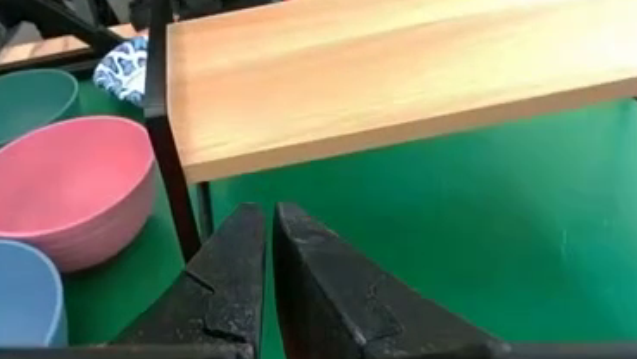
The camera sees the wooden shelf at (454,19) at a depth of 36.4 cm.
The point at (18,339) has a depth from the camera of 35.2 cm.
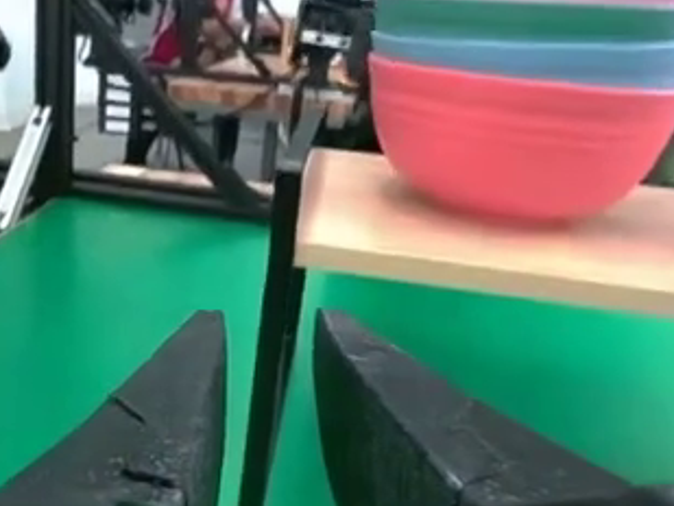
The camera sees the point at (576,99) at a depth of 29.2 cm.
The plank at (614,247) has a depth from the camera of 34.4 cm.
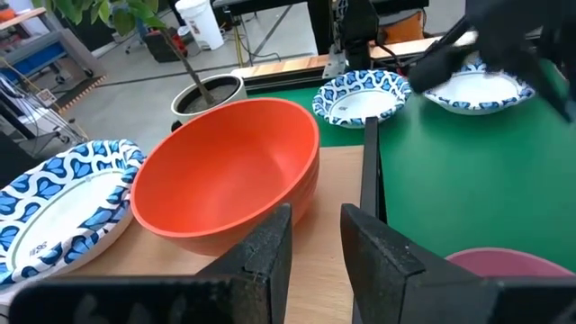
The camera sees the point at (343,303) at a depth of 18.9 cm.
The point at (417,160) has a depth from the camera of 45.0 cm.
